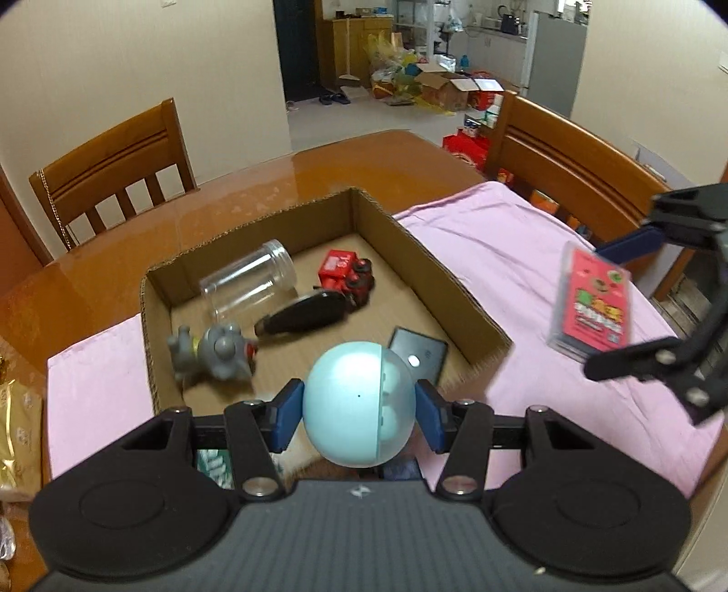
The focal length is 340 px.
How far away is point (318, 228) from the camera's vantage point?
376 millimetres

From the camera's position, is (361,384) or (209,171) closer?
(361,384)

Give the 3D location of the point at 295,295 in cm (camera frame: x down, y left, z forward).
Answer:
(-1.1, 6.6, 34.4)

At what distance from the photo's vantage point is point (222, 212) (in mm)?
467

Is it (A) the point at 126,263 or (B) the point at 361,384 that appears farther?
(A) the point at 126,263

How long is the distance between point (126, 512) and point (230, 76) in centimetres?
207.1

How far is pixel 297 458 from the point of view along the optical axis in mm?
205

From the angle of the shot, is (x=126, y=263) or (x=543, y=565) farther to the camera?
(x=126, y=263)

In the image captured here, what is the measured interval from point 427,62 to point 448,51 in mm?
1028

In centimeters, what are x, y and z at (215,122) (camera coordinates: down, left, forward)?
(-107.1, 84.2, 164.1)

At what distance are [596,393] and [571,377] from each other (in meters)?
0.03

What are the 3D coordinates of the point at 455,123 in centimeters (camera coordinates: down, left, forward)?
(-155.8, -81.8, 251.3)

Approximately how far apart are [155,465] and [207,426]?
1.38 inches

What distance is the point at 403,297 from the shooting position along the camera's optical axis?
1.084 ft

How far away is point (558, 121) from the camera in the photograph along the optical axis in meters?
0.44

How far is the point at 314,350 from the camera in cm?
29.8

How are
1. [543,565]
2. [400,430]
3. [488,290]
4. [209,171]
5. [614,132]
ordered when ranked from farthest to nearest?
[209,171] → [614,132] → [488,290] → [400,430] → [543,565]

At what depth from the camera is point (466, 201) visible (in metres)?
0.46

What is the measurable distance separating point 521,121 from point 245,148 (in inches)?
71.51

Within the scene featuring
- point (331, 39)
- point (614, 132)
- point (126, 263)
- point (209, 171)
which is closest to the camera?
point (126, 263)

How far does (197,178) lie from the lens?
71.89 inches

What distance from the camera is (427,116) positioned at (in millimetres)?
2624

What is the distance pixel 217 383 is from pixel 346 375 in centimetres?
18.5
